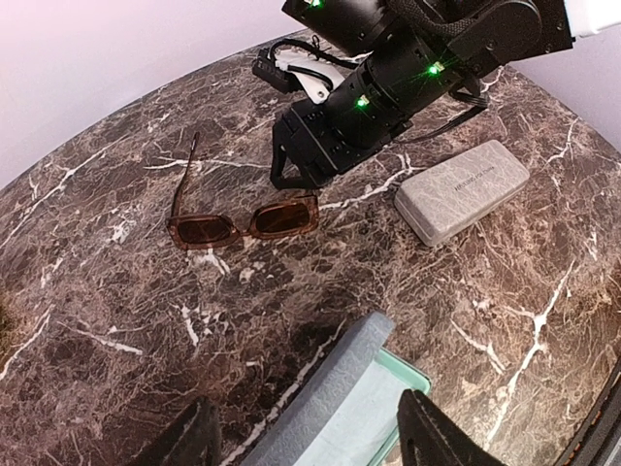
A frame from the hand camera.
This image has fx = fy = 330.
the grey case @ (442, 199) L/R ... Right
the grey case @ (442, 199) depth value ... 29.7 cm
